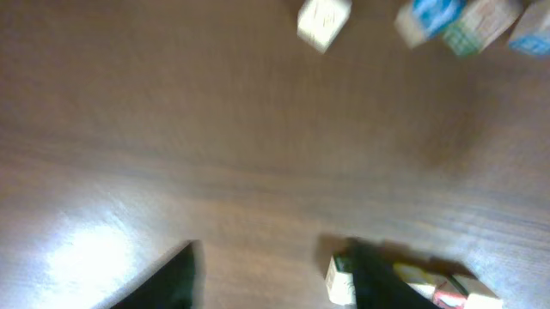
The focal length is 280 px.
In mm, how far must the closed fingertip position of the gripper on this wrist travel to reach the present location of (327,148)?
183

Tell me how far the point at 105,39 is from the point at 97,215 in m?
0.18

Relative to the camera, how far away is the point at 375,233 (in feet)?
0.91

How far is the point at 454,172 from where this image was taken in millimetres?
264

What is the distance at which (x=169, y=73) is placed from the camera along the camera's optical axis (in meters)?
0.26

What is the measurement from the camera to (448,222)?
27.3 cm

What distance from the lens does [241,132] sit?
0.877 feet

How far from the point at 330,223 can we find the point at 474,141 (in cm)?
15.6

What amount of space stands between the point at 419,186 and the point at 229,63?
215 mm

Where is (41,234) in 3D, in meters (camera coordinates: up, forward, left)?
(-0.085, 0.296, 0.251)

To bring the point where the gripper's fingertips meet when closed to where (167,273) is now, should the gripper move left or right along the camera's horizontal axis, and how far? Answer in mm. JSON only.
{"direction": "left", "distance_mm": 26}

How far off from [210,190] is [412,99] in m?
0.21

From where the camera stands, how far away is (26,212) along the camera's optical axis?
0.960 ft

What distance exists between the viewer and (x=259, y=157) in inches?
10.66

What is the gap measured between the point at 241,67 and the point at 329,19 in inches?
3.43

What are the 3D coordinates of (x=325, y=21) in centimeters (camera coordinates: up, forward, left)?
(10.5, 21.8, -3.9)

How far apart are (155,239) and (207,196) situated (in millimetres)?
75

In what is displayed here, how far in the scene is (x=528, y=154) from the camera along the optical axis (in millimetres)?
258

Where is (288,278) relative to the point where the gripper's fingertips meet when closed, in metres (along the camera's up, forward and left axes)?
(-0.095, 0.196, -0.014)

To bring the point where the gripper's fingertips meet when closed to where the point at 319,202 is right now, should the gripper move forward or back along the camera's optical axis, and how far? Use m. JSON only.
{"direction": "forward", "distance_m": 0.180}

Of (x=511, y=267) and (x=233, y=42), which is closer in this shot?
(x=233, y=42)

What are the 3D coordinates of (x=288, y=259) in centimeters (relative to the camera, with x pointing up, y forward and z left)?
(-10.8, 28.8, -1.3)

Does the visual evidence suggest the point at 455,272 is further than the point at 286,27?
Yes

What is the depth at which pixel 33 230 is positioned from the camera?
29.6 centimetres
